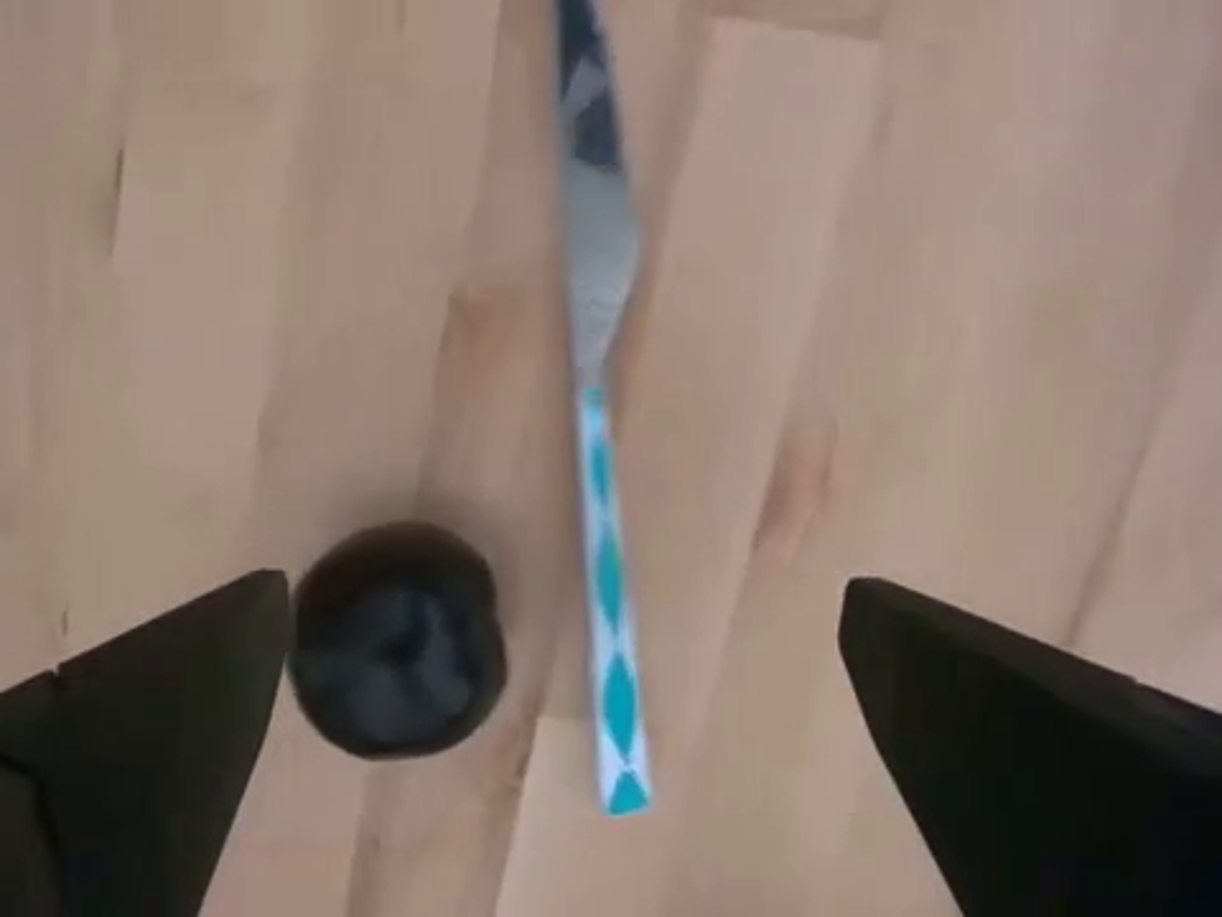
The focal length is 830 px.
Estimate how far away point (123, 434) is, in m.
0.23
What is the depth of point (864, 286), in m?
0.21
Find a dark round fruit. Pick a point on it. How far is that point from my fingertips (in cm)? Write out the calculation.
Where the fingertips would meet: pixel (582, 606), depth ≈ 10.9 cm
Dark round fruit: pixel (400, 640), depth ≈ 18.9 cm
Forward = object depth − fingertip depth = 18.9 − 10.9 = 8.0 cm
Right of the fingertips ≈ -3.4 cm
Down from the fingertips ≈ 2.2 cm
Straight-line distance = √(forward² + right² + down²) = √(8.0² + (-3.4)² + 2.2²) = 9.0 cm
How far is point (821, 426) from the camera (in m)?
0.22
